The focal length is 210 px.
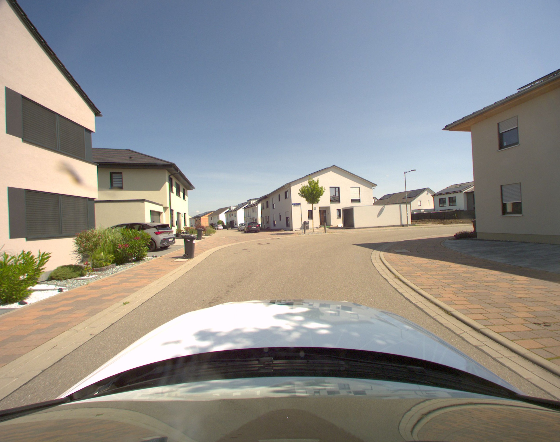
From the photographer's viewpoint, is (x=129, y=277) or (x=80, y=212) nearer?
(x=129, y=277)

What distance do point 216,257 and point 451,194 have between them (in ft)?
189

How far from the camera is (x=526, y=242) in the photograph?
8.10 m

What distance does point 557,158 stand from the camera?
24.7 ft

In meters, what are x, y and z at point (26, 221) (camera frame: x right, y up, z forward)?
(-7.85, -0.05, 6.38)

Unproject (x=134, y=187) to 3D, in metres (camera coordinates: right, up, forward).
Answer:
(-11.57, 2.51, 16.19)

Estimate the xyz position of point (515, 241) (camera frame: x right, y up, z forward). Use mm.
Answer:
(9428, -878, 8516)

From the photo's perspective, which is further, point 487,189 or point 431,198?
point 431,198

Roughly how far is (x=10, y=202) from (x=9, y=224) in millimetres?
634

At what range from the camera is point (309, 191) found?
1896 cm

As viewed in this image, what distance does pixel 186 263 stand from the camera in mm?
7632

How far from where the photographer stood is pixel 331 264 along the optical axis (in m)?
6.96

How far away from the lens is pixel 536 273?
4697mm

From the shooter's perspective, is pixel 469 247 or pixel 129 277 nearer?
pixel 129 277

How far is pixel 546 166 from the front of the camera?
25.5 ft

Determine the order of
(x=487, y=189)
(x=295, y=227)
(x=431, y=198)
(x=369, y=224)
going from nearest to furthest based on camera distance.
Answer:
(x=487, y=189)
(x=369, y=224)
(x=295, y=227)
(x=431, y=198)

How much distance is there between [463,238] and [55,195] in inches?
688

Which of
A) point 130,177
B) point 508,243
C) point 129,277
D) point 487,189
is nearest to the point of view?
point 129,277

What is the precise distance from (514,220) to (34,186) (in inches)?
700

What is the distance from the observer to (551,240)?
7.76 m

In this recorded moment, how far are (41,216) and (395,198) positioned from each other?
234ft

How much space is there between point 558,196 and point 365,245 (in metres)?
7.00

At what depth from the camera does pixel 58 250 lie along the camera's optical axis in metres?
7.31
